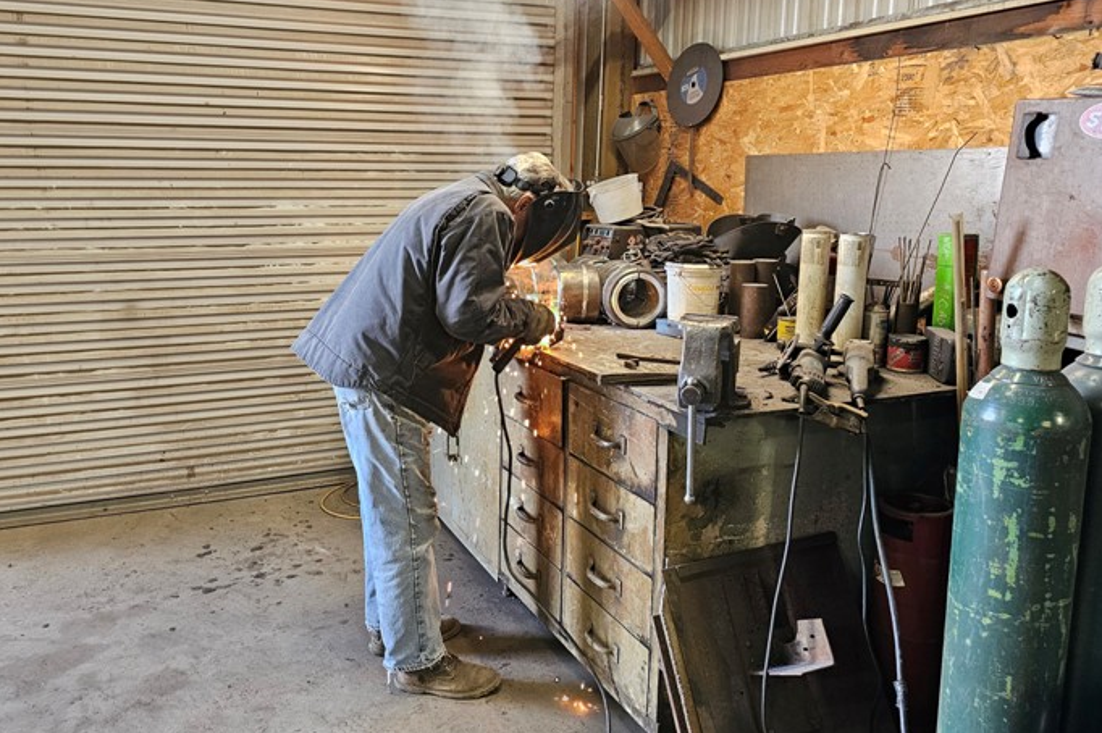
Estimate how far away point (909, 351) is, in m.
2.592
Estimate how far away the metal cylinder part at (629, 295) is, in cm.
335.2
